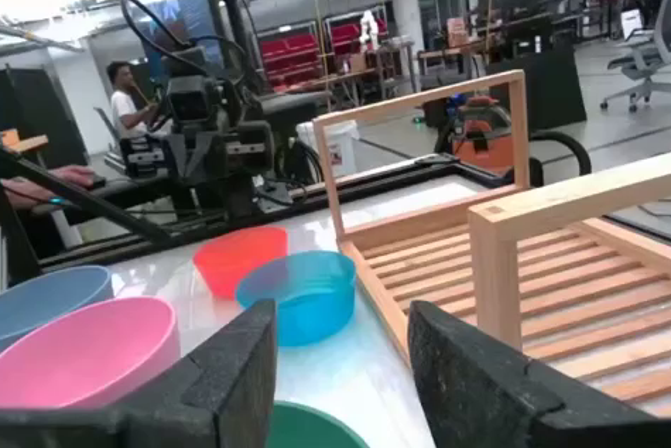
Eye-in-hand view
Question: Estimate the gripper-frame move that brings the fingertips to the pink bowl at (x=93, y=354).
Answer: Left by 8.0in / down by 7.3in / forward by 10.1in.

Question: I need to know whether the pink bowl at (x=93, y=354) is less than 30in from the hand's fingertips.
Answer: Yes.

